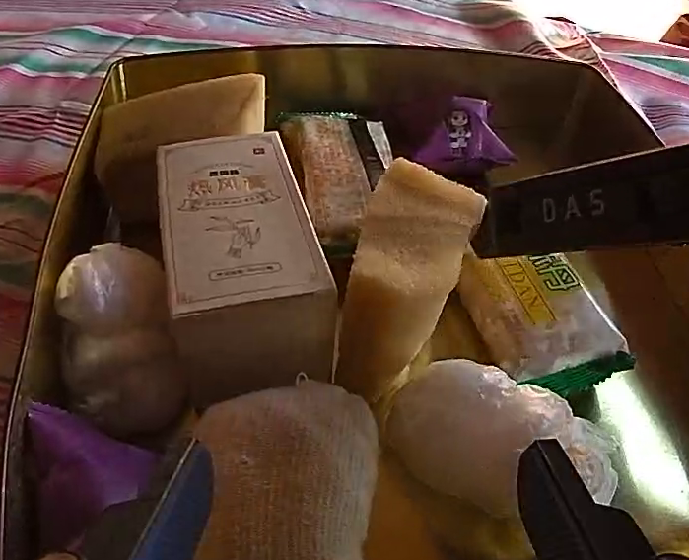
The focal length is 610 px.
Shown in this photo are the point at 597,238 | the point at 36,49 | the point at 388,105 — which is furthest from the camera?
the point at 36,49

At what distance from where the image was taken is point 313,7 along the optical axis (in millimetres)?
450

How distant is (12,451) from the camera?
0.14 m

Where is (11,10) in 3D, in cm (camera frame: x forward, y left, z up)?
(44.0, 29.7, 23.9)

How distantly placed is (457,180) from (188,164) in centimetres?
15.1

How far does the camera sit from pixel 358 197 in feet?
0.85

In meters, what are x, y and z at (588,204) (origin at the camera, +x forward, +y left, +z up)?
(0.128, -0.055, 0.017)

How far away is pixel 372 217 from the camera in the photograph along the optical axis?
19.9 cm

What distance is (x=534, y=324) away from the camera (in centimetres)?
22.4

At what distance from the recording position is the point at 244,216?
20.6 cm

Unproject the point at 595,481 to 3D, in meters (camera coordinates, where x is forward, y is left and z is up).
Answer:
(0.164, -0.075, -0.060)

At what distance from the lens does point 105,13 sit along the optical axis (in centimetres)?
42.8

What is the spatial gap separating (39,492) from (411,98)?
27.5 cm

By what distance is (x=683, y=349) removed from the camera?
0.25 metres

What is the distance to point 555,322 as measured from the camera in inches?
8.81

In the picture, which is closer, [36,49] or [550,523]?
[550,523]

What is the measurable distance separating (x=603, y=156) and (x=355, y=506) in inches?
10.12

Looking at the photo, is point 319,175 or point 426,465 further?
point 319,175

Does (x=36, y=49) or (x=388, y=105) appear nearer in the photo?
(x=388, y=105)

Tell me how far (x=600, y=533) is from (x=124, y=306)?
0.524ft

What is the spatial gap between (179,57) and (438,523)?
250 millimetres

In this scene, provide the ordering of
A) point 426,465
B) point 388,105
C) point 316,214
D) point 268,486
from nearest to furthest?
point 268,486, point 426,465, point 316,214, point 388,105

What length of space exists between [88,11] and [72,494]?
1.385ft
